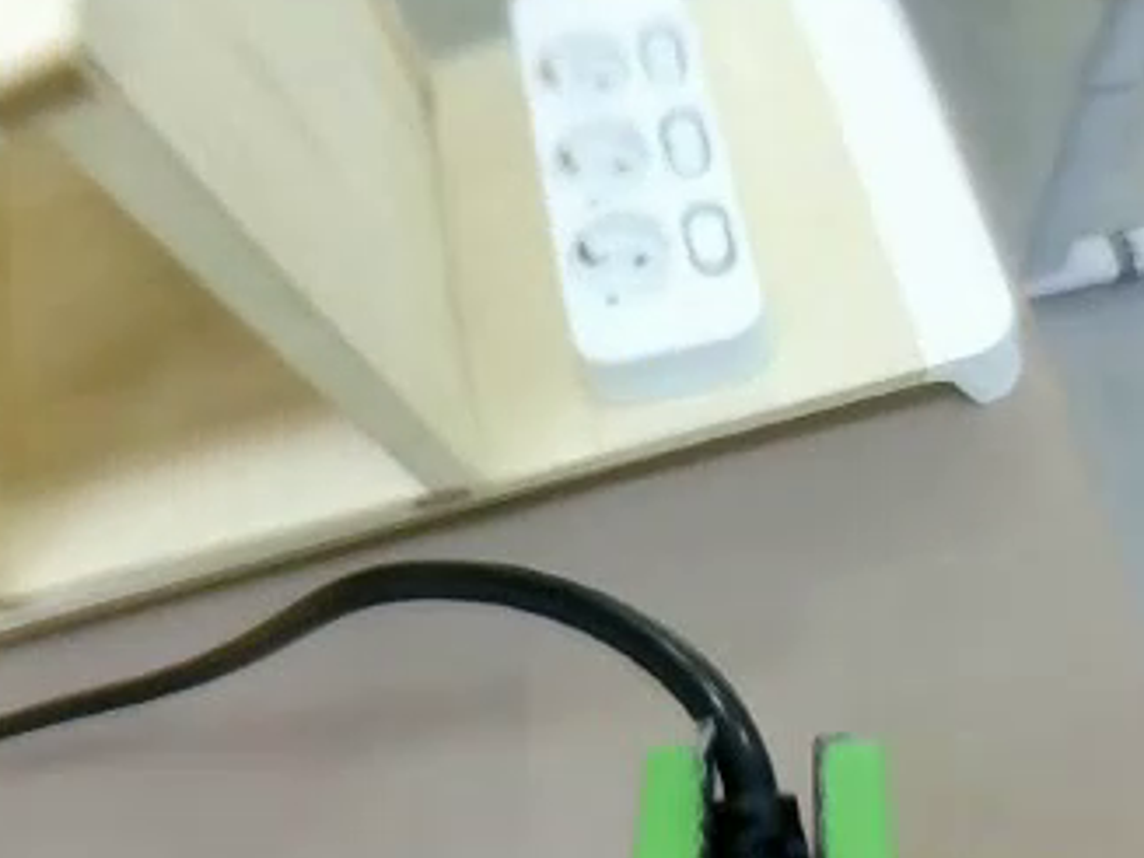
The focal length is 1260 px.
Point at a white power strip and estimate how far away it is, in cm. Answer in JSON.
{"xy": [641, 204], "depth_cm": 44.4}
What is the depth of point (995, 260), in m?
0.469
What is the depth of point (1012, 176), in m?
1.548
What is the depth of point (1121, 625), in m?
0.480
